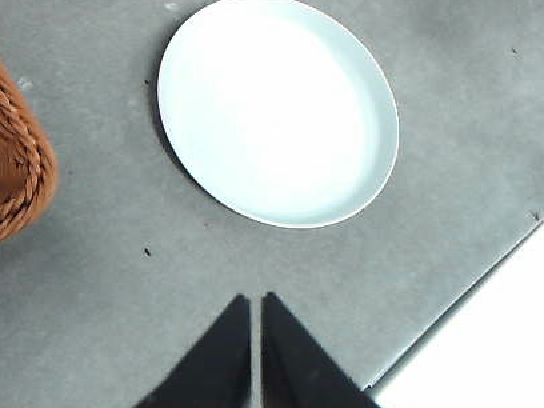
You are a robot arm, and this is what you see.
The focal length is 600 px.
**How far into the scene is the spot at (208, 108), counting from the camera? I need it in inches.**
Looks like 17.0 inches.

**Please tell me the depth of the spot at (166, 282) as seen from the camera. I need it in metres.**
0.386 metres or so.

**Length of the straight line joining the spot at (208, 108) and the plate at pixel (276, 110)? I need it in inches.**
Straight line: 2.1 inches.

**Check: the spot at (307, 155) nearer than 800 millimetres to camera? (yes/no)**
yes

